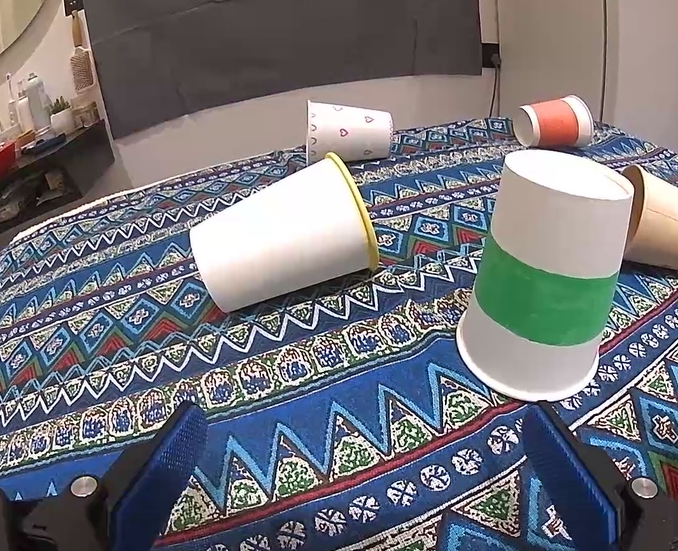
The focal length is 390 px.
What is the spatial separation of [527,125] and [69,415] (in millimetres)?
522

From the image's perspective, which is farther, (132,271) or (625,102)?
(625,102)

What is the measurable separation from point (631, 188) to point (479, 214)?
18.0cm

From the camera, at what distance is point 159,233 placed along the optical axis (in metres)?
0.330

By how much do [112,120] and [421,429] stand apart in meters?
1.128

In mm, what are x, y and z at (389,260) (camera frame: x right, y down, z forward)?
(32, -9, 249)

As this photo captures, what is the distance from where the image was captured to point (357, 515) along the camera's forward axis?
119 millimetres

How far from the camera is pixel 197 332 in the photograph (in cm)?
21.0

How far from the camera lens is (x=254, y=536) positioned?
115mm

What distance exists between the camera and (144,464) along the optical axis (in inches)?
2.97

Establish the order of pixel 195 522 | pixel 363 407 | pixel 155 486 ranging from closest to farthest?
pixel 155 486
pixel 195 522
pixel 363 407

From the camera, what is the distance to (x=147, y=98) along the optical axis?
904mm

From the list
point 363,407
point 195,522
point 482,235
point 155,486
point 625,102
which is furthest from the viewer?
point 625,102

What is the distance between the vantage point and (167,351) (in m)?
0.200

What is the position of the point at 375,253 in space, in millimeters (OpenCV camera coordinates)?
(18, -11, 200)

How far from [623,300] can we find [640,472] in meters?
0.117

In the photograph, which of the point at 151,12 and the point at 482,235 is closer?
the point at 482,235

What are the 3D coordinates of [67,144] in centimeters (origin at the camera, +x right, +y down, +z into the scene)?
(-61.5, -29.9, 69.5)

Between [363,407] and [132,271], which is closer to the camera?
[363,407]

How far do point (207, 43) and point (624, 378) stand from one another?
1.099 meters

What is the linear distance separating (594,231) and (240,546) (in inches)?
6.42

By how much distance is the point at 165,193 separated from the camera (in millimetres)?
412

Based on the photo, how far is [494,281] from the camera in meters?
0.143
